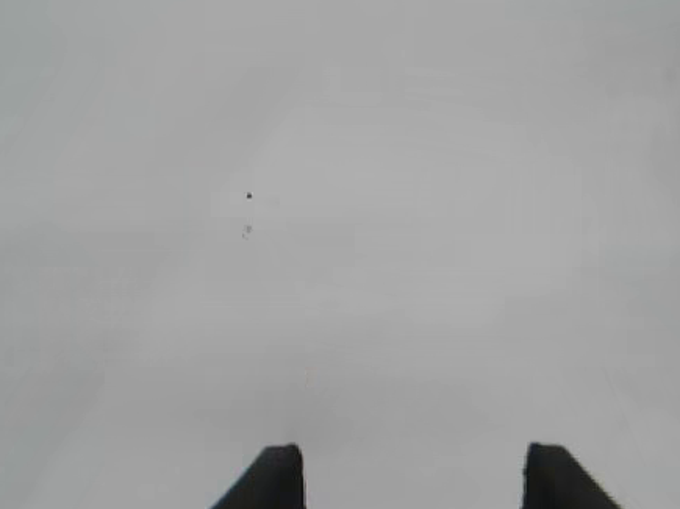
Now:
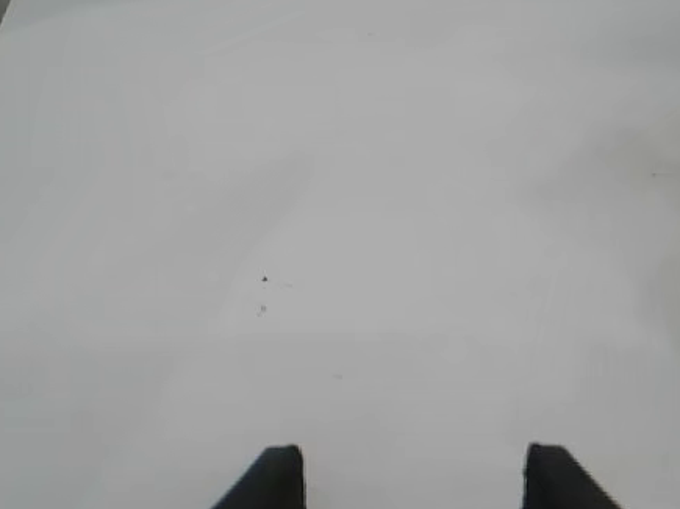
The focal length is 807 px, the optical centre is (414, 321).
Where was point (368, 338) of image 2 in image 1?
[361, 259]
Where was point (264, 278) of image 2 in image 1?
[249, 196]
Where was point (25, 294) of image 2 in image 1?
out of view
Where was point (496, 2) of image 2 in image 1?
out of view
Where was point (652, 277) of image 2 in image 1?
[665, 191]
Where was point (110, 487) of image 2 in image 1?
[95, 420]
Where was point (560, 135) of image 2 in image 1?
[569, 28]
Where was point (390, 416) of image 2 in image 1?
[385, 344]
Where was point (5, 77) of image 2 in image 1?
out of view
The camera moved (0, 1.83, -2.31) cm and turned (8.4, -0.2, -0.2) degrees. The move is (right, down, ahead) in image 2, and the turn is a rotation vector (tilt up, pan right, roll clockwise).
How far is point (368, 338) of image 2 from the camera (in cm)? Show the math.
In image 1: (361, 259)
Lens distortion: small
With the camera's turn undone = (361, 259) rotated by (-8.4, 0.2, 0.2) degrees = (364, 377)
Shift in y = 377 − 338 = 39 px
Pixels from centre = 377 − 321 = 56 px
Depth = (focal length × move down − pixels from centre × move ahead) ÷ shift = (807 × 1.83 − 56 × (-2.31)) ÷ 39 = (1476.81 − (-129.36)) ÷ 39 = 1606.17 ÷ 39 = 41.2 cm
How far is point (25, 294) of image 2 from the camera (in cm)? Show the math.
In image 1: out of view, so can't triangulate
Estimated depth ≈ 43.3 cm
